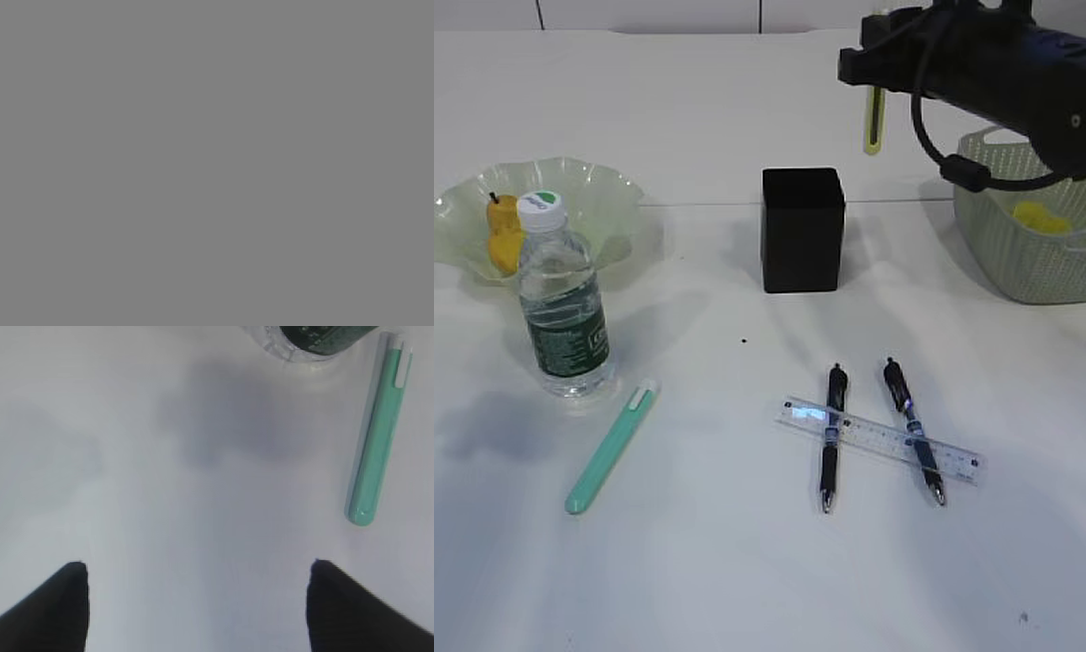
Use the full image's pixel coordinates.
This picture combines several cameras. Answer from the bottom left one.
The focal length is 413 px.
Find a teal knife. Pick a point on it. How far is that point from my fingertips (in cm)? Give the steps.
Where the fingertips would meet: pixel (200, 603), depth ≈ 12.0 cm
Teal knife: pixel (378, 436), depth ≈ 27.0 cm
Ahead = object depth - fingertip depth = 27.0 - 12.0 = 15.0 cm
Right of the fingertips ≈ 11.8 cm
Down from the fingertips ≈ -6.4 cm
Distance = √(ahead² + right² + down²) = √(15.0² + 11.8² + (-6.4)²) = 20.1 cm
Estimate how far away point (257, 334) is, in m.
0.270
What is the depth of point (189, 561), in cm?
26.5
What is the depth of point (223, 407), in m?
0.267
